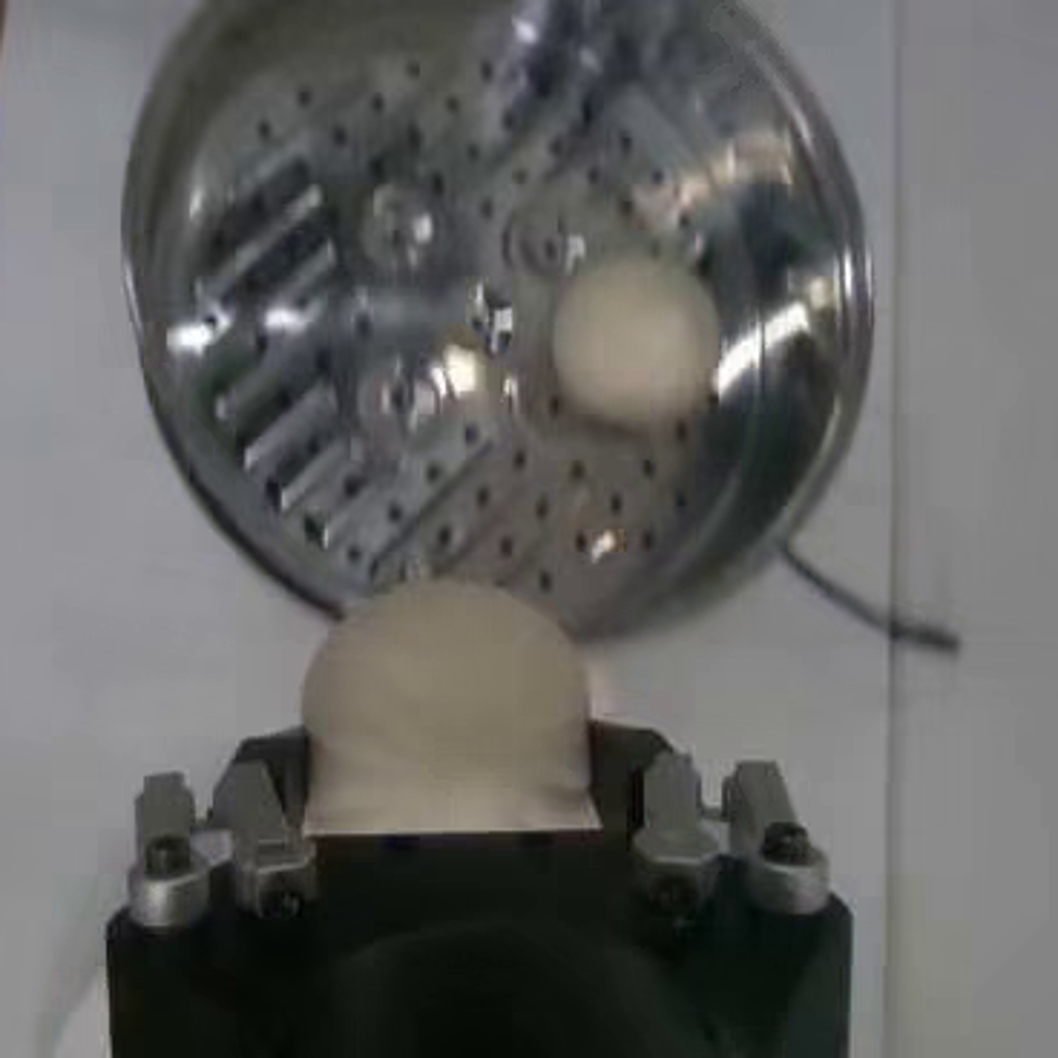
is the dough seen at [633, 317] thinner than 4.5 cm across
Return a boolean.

False

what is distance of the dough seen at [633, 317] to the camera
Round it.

Around 40 cm.

